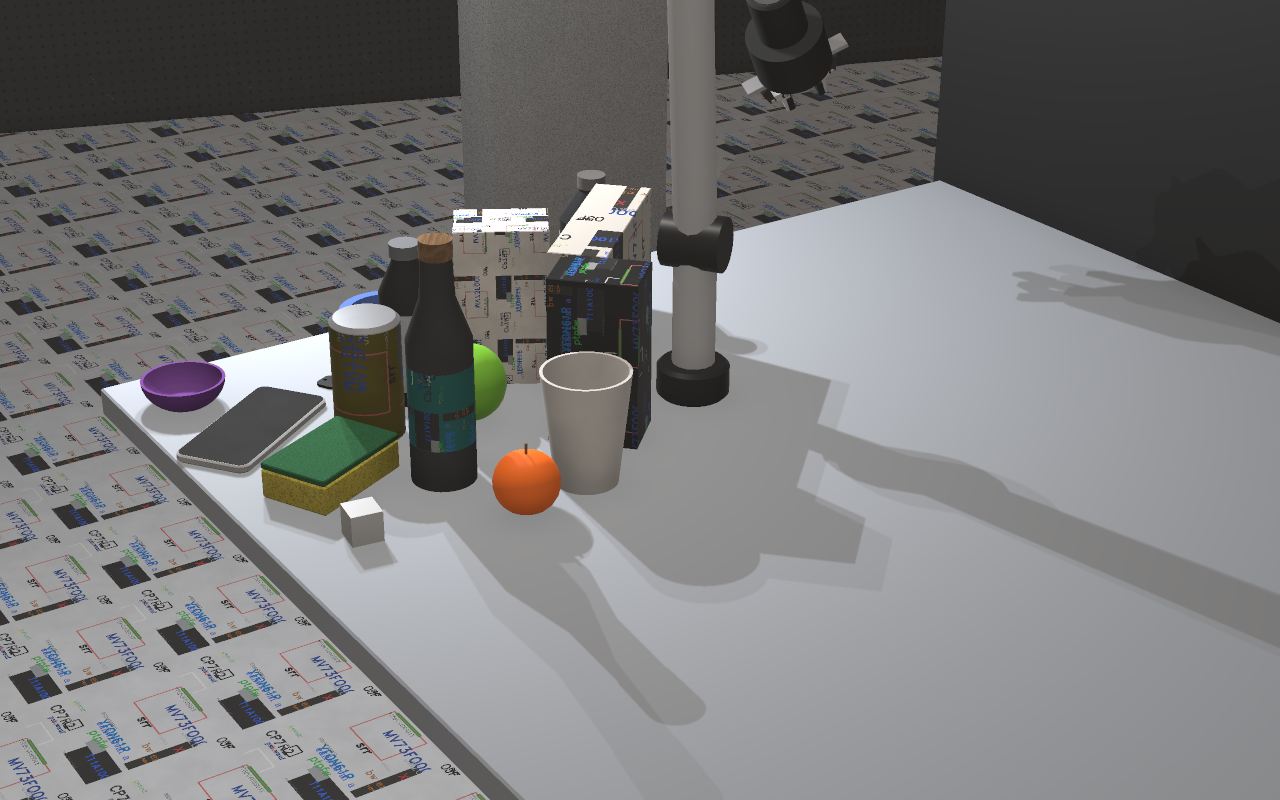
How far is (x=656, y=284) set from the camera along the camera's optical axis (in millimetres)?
2254

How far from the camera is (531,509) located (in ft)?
5.769

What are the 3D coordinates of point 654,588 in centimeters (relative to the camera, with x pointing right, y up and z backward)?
(1.2, -15.5, -167.0)

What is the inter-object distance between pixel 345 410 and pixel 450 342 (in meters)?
0.171

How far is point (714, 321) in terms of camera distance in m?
1.964

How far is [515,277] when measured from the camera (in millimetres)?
1971

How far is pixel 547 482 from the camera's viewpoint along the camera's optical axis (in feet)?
5.753

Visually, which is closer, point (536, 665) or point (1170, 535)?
point (536, 665)

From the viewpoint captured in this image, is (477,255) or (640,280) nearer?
(640,280)

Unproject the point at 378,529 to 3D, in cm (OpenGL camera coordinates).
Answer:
(-22.3, -11.0, -173.1)

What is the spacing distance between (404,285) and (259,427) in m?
0.191

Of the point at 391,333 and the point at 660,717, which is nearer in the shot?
the point at 660,717

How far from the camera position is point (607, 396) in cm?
176.4

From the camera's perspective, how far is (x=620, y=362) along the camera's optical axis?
1814mm

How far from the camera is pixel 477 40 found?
3.180 m

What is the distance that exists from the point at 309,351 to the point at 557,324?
0.353m

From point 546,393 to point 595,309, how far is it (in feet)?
0.350
